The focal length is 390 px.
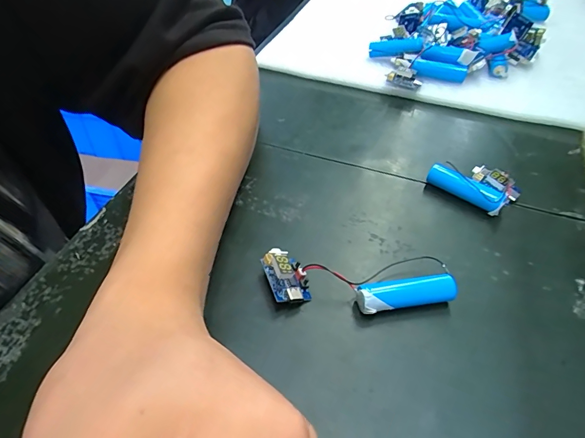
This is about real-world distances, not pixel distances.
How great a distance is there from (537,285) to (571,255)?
3.6 centimetres

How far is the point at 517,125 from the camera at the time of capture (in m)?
0.330

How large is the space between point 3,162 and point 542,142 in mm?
375

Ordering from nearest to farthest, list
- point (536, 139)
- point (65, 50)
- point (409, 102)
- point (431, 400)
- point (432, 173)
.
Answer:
point (431, 400)
point (65, 50)
point (432, 173)
point (536, 139)
point (409, 102)

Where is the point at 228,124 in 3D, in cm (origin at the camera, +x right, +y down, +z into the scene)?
(-3.6, -5.3, 21.9)

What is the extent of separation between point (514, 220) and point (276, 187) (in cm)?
15.8

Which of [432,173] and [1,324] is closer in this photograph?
[1,324]

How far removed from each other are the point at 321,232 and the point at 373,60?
0.234 meters

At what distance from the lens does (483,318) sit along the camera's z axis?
0.203 metres

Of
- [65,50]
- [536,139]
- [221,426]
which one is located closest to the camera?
[221,426]

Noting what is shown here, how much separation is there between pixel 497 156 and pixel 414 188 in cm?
8.4

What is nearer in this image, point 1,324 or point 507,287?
point 1,324

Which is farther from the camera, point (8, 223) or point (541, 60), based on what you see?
point (541, 60)

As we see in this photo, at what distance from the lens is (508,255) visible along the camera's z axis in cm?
23.1

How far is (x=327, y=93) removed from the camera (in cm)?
36.8

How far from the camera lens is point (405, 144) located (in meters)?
0.305

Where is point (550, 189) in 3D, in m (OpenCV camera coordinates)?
(0.180, -0.021, 0.272)

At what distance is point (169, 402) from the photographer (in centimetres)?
9.3

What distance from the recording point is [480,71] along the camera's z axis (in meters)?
0.366

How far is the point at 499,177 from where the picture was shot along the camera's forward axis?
0.258 metres

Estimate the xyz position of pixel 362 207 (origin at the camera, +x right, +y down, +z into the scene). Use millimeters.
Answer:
(46, -8, 256)

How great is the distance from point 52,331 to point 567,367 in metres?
0.251

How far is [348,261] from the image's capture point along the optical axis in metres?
0.227
